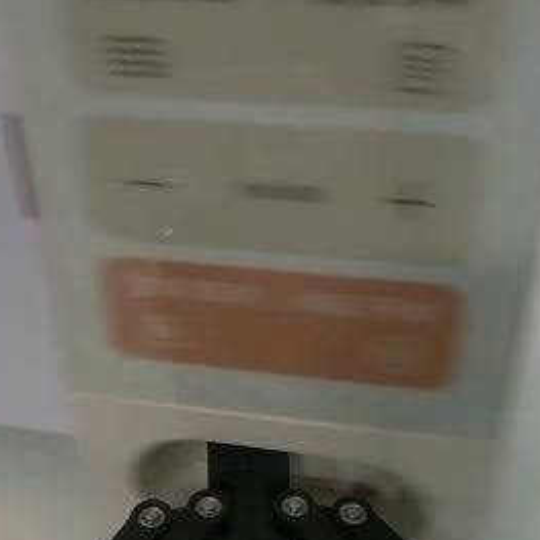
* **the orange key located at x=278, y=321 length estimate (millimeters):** 58
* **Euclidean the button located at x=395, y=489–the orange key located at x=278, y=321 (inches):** 2.0
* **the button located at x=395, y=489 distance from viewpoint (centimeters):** 15.6
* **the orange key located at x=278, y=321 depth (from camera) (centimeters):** 13.3
